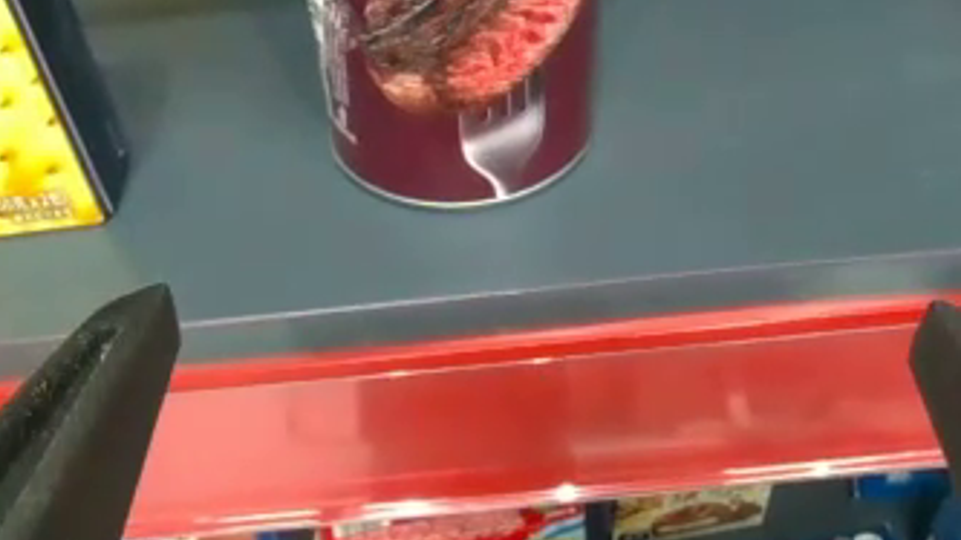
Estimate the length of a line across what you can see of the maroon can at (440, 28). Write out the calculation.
True size ≈ 5.9 cm
Edges: (316, 28), (595, 28)
Apparent size = 595 − 316 = 279 px
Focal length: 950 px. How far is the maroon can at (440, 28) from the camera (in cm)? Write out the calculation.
Distance from the camera = focal length × true size / apparent size = 950 × 5.9 / 279 = 20.1 cm
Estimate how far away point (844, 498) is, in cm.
59.4
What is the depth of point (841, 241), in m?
0.204
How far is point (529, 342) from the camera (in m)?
0.195
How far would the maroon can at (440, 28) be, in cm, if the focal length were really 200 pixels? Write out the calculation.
Distance from the camera = focal length × true size / apparent size = 200 × 5.9 / 279 = 4.2 cm
